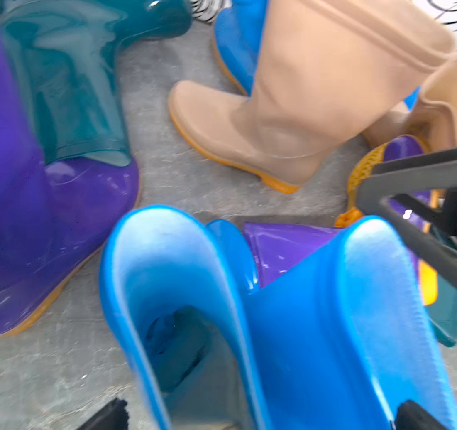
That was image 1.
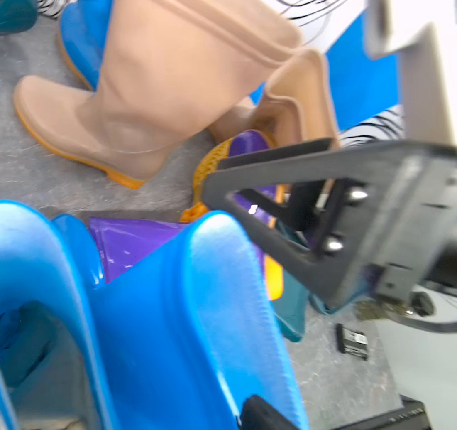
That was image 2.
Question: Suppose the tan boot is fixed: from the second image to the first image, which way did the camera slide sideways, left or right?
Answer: Left.

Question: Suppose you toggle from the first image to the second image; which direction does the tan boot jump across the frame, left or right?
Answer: Left.

